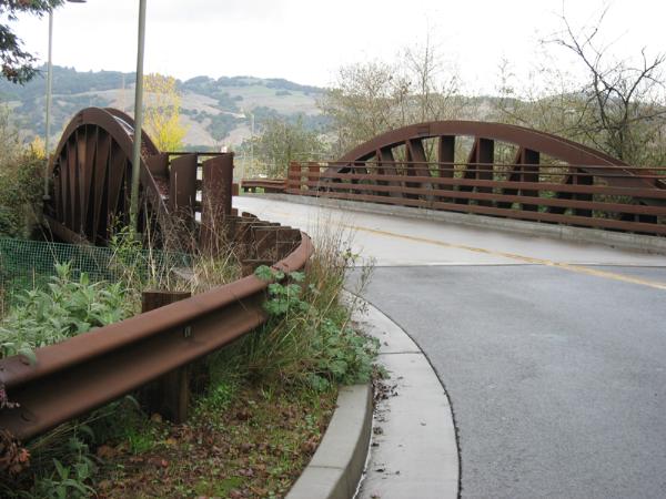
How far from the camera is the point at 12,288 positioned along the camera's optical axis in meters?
9.15

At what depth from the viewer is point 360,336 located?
617 centimetres

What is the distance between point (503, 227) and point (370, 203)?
23.5ft

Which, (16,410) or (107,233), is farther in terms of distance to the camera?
(107,233)

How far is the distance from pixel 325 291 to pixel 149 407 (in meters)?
2.59

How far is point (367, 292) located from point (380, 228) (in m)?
9.38

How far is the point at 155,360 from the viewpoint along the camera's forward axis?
3.62 meters

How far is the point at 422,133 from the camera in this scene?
78.2ft

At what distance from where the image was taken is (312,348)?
5.30 meters

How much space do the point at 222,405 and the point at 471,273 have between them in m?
7.97

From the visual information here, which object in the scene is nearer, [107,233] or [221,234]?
[221,234]

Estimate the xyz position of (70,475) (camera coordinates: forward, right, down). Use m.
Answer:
(3.30, -1.03, 0.88)

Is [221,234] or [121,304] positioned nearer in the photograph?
[121,304]

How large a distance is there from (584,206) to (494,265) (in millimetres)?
6294

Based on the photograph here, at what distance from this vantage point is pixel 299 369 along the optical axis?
16.6 ft

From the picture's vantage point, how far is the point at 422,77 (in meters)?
34.9

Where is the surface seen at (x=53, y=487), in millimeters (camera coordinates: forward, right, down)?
(3088, -1023, 872)

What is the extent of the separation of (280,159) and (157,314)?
49.9 metres

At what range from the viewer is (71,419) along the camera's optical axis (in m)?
3.12

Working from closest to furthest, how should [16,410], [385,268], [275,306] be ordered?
1. [16,410]
2. [275,306]
3. [385,268]

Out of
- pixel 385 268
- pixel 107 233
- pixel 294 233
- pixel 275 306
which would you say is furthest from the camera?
pixel 107 233

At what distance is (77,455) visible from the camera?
3348 mm

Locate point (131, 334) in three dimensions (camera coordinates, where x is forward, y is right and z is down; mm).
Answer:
(3414, -816, 344)
